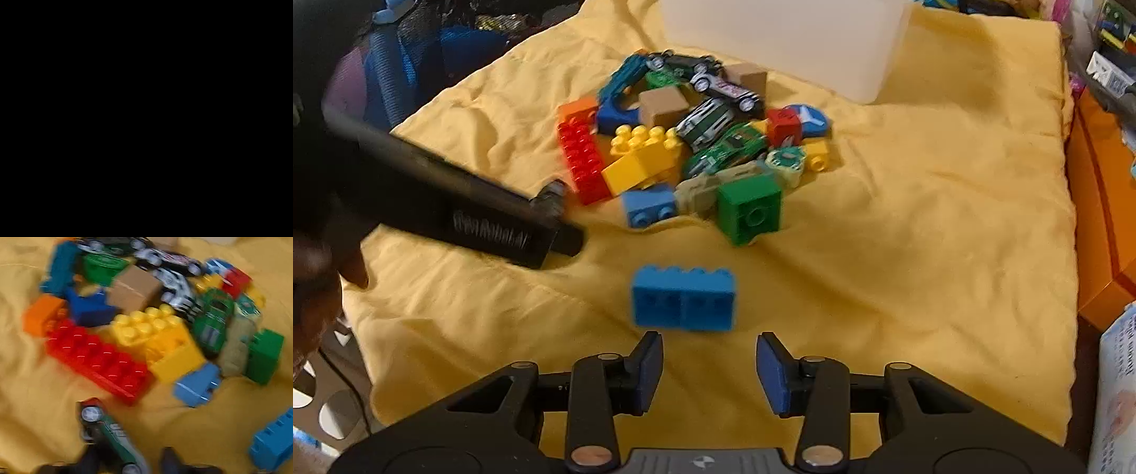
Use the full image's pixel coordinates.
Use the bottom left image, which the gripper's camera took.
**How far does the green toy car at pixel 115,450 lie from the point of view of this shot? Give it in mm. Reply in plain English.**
The green toy car at pixel 115,450 appears at a camera distance of 124 millimetres.

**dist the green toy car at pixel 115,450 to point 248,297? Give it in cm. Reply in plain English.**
As the crow flies, the green toy car at pixel 115,450 to point 248,297 is 18.4 centimetres.

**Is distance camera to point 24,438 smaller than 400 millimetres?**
Yep.

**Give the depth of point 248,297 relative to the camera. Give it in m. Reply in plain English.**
Seen from the camera, point 248,297 lies at a depth of 0.237 metres.

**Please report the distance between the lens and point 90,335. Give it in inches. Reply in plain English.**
The distance from the camera to point 90,335 is 7.0 inches.

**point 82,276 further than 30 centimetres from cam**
Nope.

